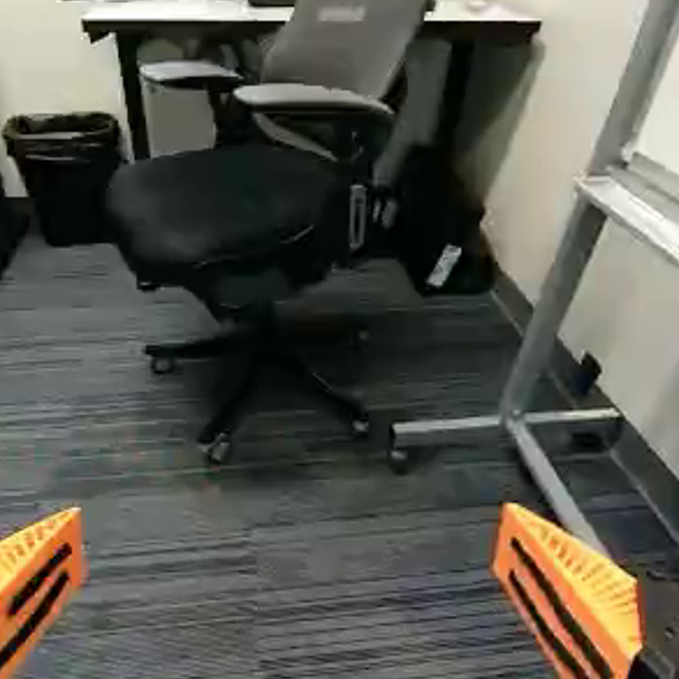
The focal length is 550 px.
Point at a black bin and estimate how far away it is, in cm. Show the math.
Position in the image: (68, 154)
Edge pixels: (63, 114), (63, 244)
Apparent span = 244 - 114 = 130 px
Real span ~ 45.1 cm
Distance from the camera = focal length * real span / apparent span = 550 * 45.1 / 130 = 190.8 cm
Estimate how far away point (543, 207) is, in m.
1.558
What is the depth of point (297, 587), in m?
1.052
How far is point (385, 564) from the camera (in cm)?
109.1
